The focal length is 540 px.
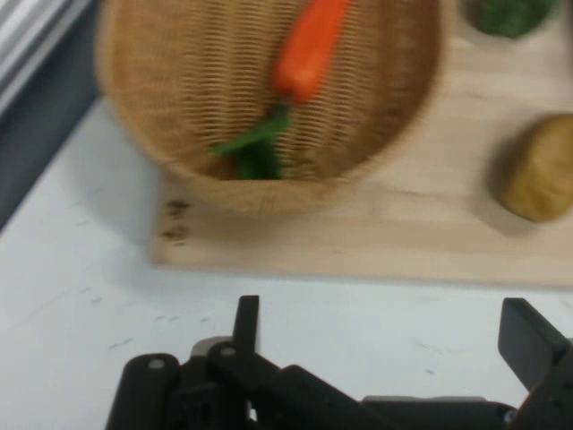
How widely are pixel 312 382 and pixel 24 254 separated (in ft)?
1.271

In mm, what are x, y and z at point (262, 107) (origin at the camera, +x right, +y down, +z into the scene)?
(-21, -92, 465)

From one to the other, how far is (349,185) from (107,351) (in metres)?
0.219

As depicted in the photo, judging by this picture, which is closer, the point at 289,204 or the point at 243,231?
the point at 289,204

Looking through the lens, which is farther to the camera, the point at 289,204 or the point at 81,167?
the point at 81,167

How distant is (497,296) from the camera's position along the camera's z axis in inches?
16.64

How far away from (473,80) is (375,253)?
0.179 metres

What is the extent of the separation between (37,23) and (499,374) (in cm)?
48.7

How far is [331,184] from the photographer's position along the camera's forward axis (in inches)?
14.81

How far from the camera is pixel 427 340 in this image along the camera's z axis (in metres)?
0.413

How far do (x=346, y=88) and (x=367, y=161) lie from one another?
11.7 cm

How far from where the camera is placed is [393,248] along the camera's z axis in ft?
1.425

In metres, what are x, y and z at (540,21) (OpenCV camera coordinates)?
(0.218, -0.166, 0.471)

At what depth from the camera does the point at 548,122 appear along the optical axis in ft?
1.371

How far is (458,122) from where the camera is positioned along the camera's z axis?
465 mm

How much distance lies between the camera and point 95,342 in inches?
16.25

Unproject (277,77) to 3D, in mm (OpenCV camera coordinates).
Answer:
(-8, -114, 452)

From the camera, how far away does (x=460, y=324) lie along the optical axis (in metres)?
0.416

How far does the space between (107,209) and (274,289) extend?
0.499 feet

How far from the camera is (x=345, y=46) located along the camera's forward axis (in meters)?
0.480

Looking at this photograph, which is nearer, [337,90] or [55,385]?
[55,385]
